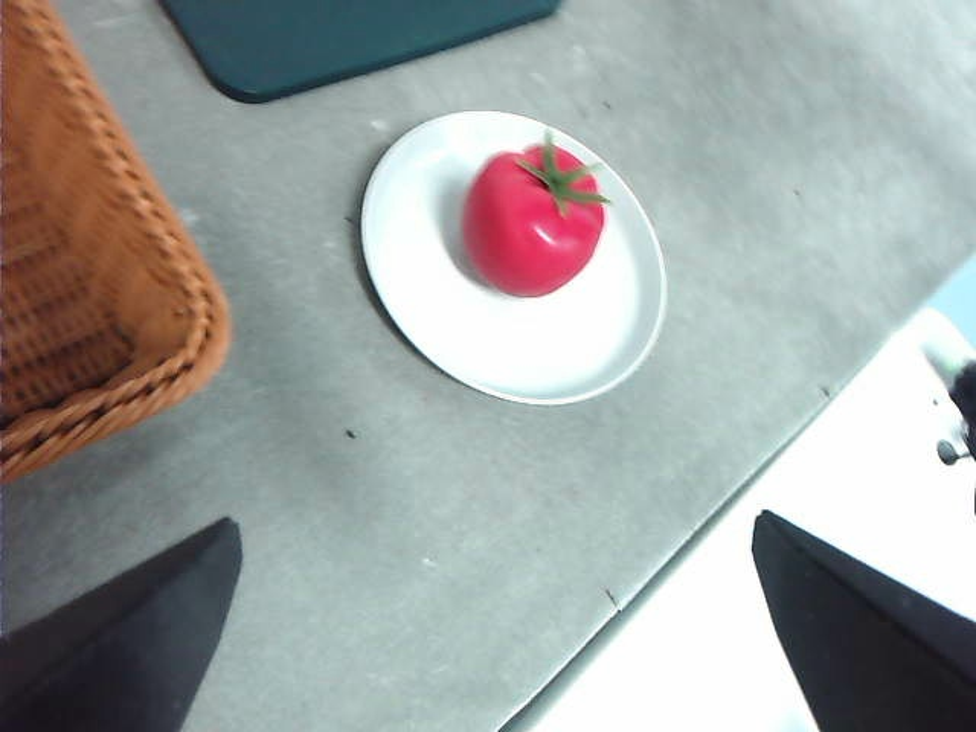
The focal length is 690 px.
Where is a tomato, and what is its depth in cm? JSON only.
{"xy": [534, 206], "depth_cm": 35.1}
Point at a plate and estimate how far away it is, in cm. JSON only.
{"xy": [565, 346], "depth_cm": 40.5}
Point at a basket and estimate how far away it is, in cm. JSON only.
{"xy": [113, 316], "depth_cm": 31.2}
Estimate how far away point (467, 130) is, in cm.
42.3
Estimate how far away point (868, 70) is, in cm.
63.3
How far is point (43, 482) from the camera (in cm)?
28.9
